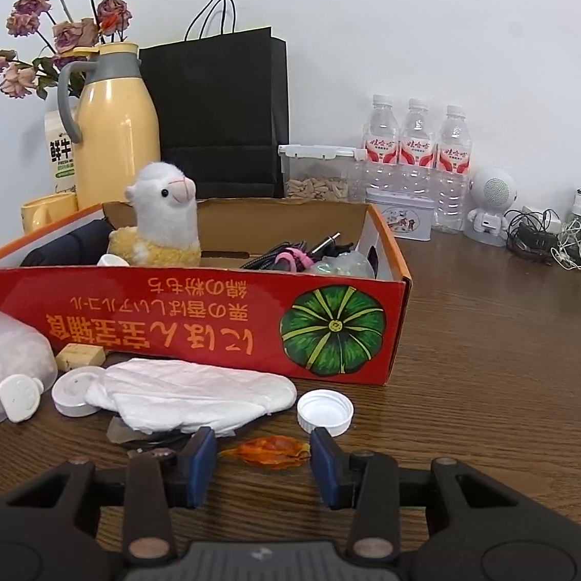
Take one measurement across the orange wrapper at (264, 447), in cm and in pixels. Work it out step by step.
True size ≈ 1.5 cm
Opposite edges: (262, 467), (266, 436)
Size in the image = √((266 - 262)² + (467 - 436)²) = 31 px
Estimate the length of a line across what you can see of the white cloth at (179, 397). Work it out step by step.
True size ≈ 11.3 cm
Opposite edges: (86, 393), (294, 404)
Size in the image = √((294 - 86)² + (404 - 393)²) = 208 px
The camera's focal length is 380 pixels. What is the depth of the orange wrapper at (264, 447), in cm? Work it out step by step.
Depth = focal length · true size / size in the image = 380 · 1.5 / 31 = 18.4 cm
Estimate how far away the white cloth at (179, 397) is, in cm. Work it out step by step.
Depth = focal length · true size / size in the image = 380 · 11.3 / 208 = 20.6 cm
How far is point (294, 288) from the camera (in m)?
0.20
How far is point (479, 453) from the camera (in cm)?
17.7
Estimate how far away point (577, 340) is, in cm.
27.7
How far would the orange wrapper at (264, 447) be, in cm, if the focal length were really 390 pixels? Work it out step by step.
Depth = focal length · true size / size in the image = 390 · 1.5 / 31 = 18.9 cm
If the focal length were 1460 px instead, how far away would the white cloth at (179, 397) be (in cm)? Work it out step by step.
Depth = focal length · true size / size in the image = 1460 · 11.3 / 208 = 79.3 cm
